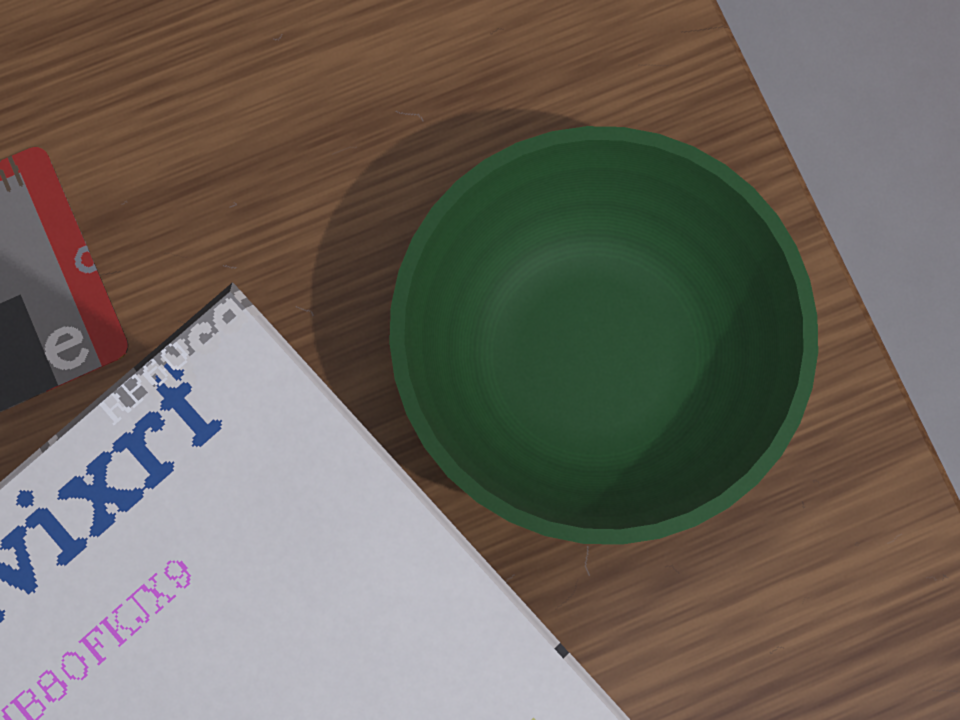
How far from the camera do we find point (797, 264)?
0.295 m

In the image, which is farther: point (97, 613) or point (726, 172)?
point (726, 172)

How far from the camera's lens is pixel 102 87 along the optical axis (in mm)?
334

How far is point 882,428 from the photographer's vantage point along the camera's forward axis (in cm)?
31.8

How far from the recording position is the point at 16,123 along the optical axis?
13.09 inches

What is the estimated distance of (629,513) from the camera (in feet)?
0.966

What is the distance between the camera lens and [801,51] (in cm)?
124.8

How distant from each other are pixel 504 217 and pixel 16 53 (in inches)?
4.81

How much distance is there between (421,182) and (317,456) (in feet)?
0.666

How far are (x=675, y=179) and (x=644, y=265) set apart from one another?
2.3cm

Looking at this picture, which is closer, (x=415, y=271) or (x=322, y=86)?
(x=415, y=271)

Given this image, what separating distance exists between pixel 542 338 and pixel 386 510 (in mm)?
189

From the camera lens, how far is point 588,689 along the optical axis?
12.8 centimetres

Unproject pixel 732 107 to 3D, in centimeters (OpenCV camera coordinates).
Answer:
(5.8, -5.8, 33.3)

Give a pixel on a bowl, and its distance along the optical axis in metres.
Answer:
(604, 335), 0.318 metres

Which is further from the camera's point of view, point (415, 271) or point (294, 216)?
point (294, 216)

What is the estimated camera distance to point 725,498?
0.286 metres

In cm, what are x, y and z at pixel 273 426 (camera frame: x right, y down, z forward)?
(-1.9, 0.6, 13.3)
